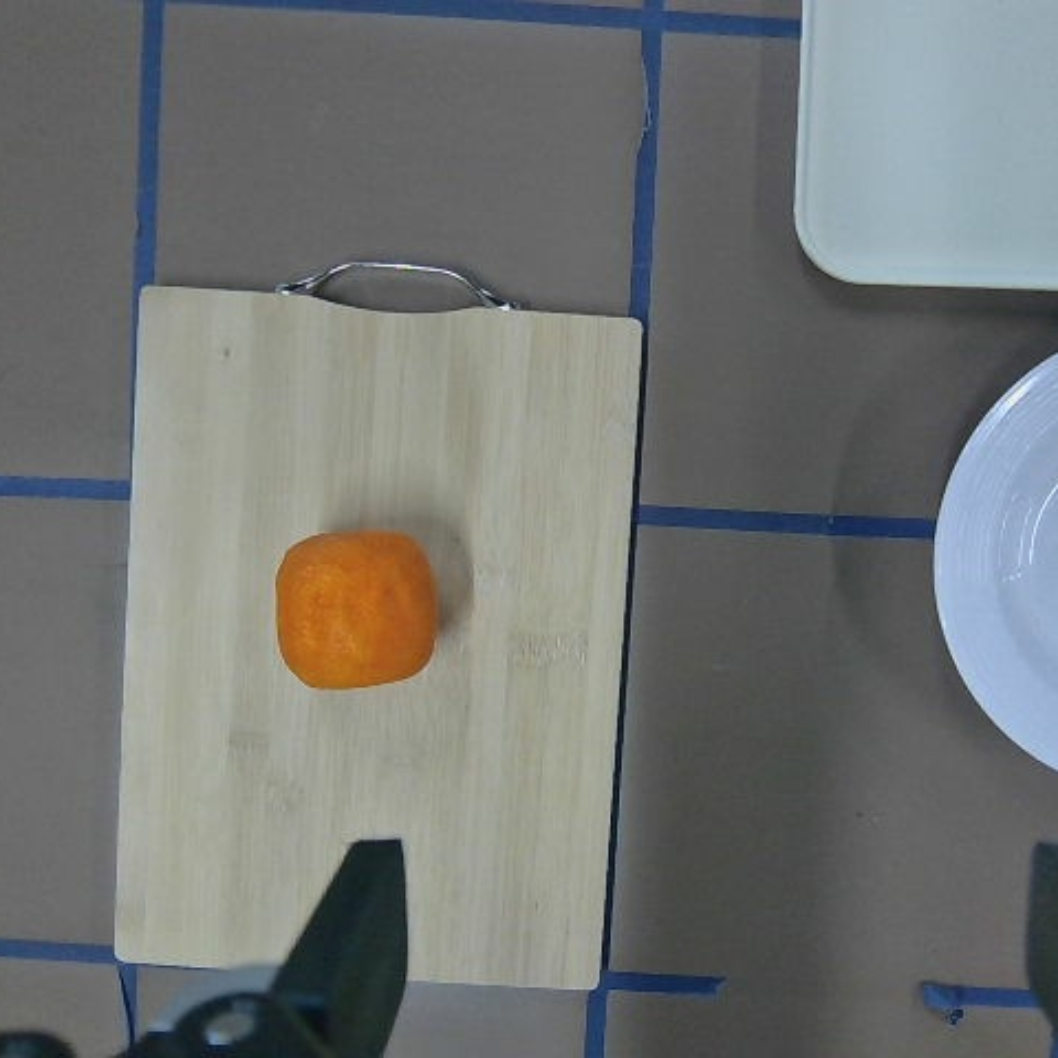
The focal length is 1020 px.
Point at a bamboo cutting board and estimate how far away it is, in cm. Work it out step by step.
Pixel: (470, 430)
Edge pixels: (127, 623), (620, 654)
Apparent span = √((620 − 127)² + (654 − 623)²) = 494 px
Actual span ≈ 24.6 cm
Distance = focal length × actual span / apparent span = 1020 × 24.6 / 494 = 50.8 cm
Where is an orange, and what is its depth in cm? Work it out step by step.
Pixel: (358, 611)
Edge pixels: (279, 613), (435, 606)
Apparent span = √((435 − 279)² + (613 − 606)²) = 156 px
Actual span ≈ 6.9 cm
Distance = focal length × actual span / apparent span = 1020 × 6.9 / 156 = 45.1 cm
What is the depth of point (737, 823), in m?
0.522
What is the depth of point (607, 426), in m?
0.503
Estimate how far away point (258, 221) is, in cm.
49.8
